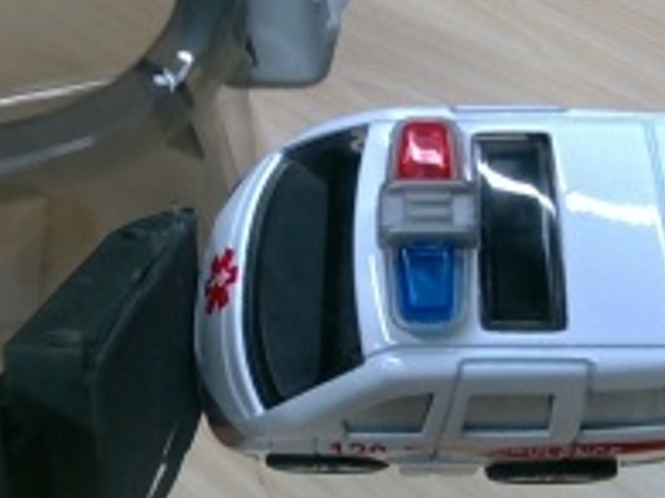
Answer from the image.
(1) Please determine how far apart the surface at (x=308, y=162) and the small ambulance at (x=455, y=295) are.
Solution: roughly 2.6 cm
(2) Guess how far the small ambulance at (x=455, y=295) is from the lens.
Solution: roughly 7.4 cm
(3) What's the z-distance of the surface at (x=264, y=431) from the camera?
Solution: roughly 8.3 cm
